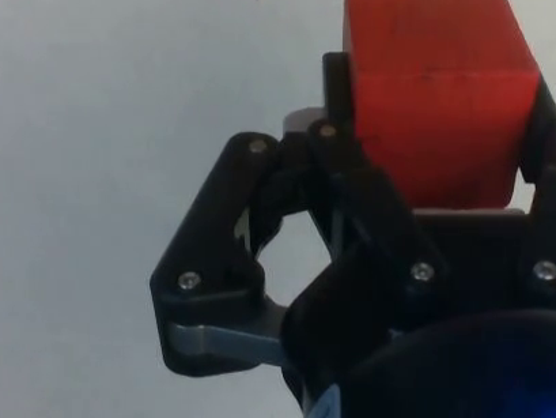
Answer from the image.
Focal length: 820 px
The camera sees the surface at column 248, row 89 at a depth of 50.3 centimeters.
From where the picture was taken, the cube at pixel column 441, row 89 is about 18.5 centimeters away.
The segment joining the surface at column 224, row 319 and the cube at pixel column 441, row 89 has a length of 7.5 centimeters.
